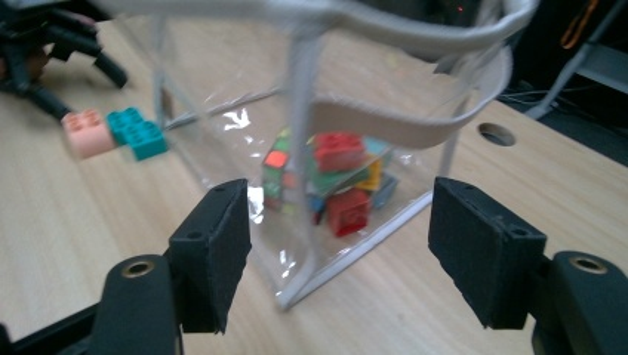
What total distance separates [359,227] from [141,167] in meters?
0.22

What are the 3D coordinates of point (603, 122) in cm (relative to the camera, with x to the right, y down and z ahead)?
(149.5, -28.7, 165.1)

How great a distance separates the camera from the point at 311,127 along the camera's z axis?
13.5 cm

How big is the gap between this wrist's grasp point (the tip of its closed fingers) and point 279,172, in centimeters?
14.9

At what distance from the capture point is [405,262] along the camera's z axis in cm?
27.3

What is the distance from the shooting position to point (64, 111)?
326mm

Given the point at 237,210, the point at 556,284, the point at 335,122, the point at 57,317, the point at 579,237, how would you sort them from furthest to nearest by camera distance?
the point at 579,237, the point at 57,317, the point at 335,122, the point at 237,210, the point at 556,284

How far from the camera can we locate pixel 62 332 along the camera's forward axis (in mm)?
204

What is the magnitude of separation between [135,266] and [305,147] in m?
0.08

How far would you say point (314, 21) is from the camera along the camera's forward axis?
103 mm

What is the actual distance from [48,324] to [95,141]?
0.17m

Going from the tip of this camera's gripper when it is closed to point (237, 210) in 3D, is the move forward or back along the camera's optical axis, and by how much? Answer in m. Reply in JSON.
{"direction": "back", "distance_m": 0.027}

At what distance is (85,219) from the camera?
0.875ft

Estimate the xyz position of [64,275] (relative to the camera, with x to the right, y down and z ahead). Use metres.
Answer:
(-0.182, 0.072, 0.233)

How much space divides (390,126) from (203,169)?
23.0 centimetres

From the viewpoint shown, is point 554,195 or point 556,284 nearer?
point 556,284

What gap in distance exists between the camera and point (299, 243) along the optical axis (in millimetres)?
273

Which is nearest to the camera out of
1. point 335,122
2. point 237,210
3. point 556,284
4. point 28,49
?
point 556,284

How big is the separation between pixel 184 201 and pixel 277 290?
0.392 feet

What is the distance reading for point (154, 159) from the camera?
12.71 inches

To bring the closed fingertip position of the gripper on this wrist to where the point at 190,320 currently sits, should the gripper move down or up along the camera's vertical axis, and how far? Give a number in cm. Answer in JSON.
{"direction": "down", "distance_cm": 2.4}

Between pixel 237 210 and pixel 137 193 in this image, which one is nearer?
pixel 237 210

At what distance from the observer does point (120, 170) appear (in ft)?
1.01

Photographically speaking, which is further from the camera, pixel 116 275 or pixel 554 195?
pixel 554 195

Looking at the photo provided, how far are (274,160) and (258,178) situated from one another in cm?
6.8

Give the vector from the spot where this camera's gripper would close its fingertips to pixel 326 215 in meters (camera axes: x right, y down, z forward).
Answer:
(0.002, 0.026, 0.169)

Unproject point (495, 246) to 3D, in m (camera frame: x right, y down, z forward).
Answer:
(0.039, 0.015, 0.069)
